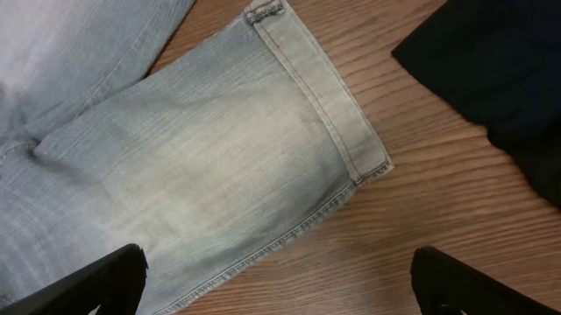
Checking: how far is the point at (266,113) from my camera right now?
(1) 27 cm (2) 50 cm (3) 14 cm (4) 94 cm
(1)
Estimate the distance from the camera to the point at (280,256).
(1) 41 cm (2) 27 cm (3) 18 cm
(2)
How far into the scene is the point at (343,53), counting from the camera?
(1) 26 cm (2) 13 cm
(1)
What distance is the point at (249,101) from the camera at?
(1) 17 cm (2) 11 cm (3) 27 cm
(3)
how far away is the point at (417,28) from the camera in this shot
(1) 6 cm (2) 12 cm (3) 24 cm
(3)
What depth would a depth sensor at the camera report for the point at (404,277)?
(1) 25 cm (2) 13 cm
(1)
